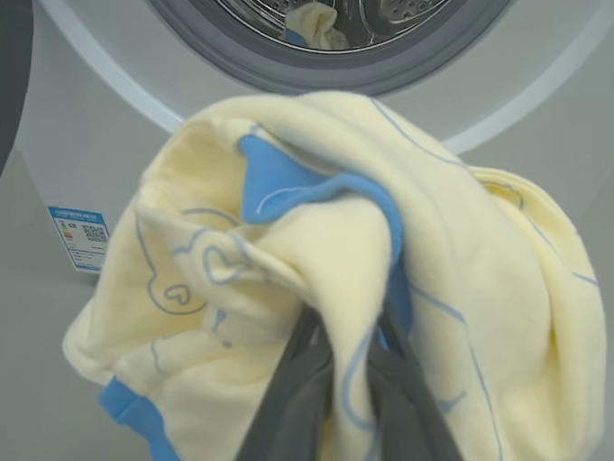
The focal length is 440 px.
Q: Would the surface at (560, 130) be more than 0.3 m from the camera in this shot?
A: yes
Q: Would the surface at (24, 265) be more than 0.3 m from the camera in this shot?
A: yes
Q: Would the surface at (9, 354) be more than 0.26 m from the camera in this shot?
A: yes
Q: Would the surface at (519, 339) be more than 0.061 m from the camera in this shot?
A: yes
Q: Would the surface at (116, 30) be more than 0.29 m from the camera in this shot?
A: yes
